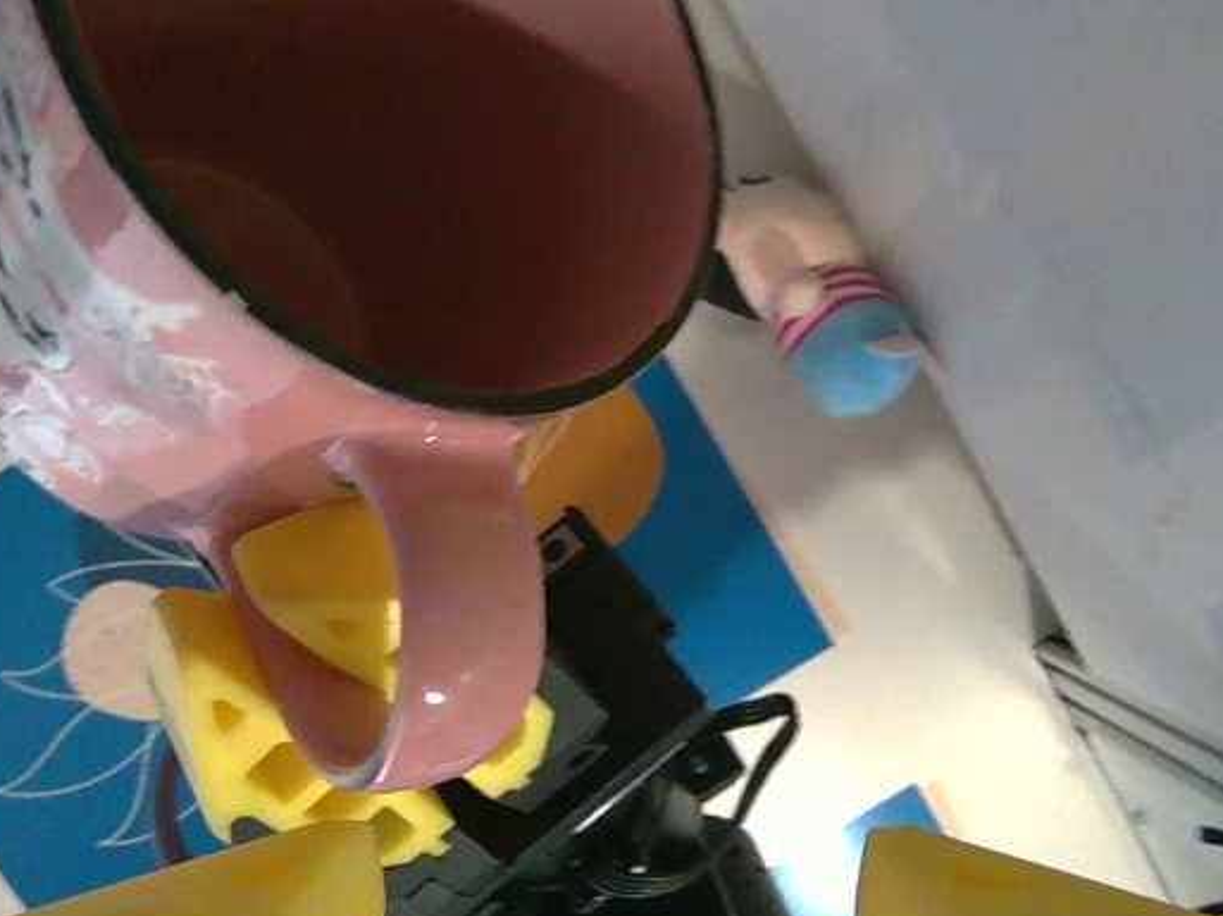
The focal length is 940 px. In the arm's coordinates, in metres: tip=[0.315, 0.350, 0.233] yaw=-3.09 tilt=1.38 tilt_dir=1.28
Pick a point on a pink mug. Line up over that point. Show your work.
Pink mug: pixel (330, 199)
Going straight down, the gripper lands: right of the picture
Gap right in the picture: about -0.113 m
Gap up in the picture: about -0.109 m
Picture right, in the arm's axes = (cos(yaw), sin(yaw)) = (cos(-3.09), sin(-3.09)) = (-0.999, -0.052)
Picture up, in the arm's axes = (-sin(yaw), cos(yaw)) = (0.052, -0.999)
Move = gap right * picture right + gap up * picture up = -0.113 * (-0.999, -0.052) + (-0.109) * (0.052, -0.999) = (0.107, 0.115) m
New position = tip + move = (0.315, 0.350) + (0.107, 0.115) = (0.422, 0.465) m
Distance to move = sqrt(0.107^2 + 0.115^2) = 0.157 m
Already lined up (within 0.02 m)? 0.157 >= 0.02, so no
